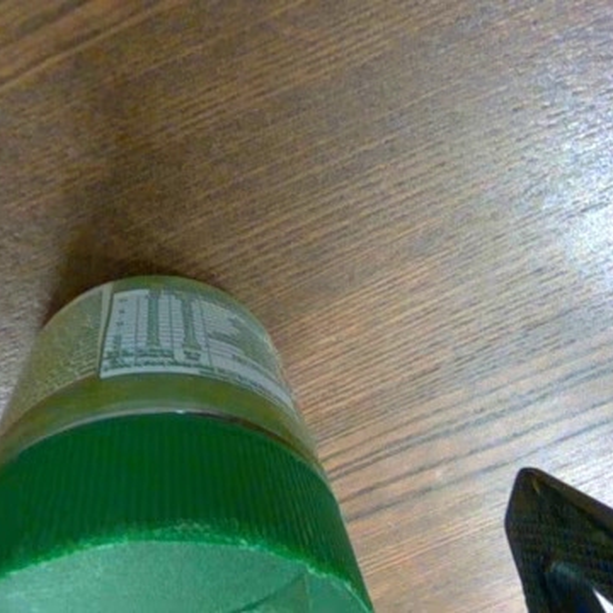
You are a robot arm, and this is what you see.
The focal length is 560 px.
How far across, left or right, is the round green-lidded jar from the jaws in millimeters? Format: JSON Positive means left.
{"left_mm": 9}
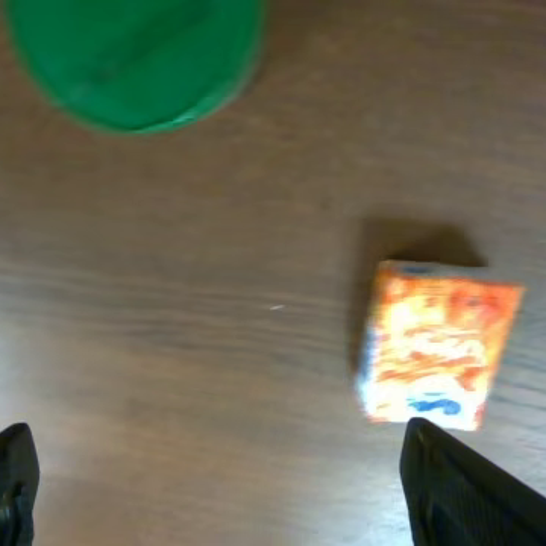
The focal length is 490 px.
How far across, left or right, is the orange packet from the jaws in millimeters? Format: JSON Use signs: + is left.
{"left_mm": -92}
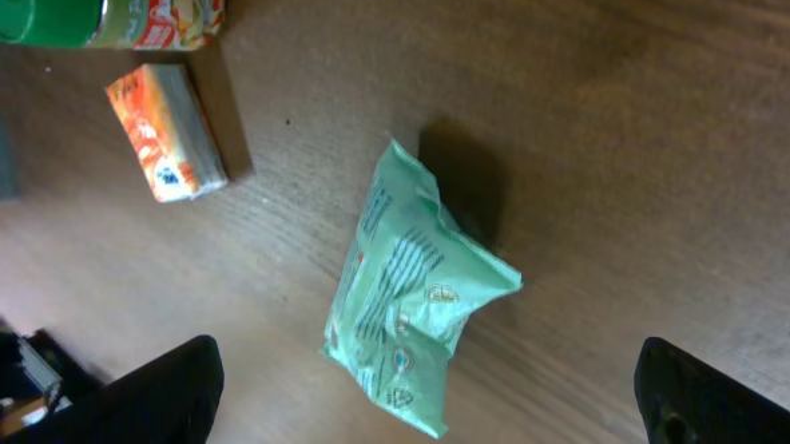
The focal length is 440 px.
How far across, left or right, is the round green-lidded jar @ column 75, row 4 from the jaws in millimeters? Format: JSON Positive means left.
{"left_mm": 140}
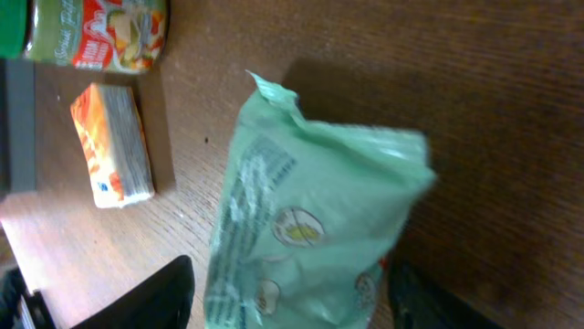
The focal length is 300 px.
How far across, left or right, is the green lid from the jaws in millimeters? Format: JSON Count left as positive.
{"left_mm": 118}
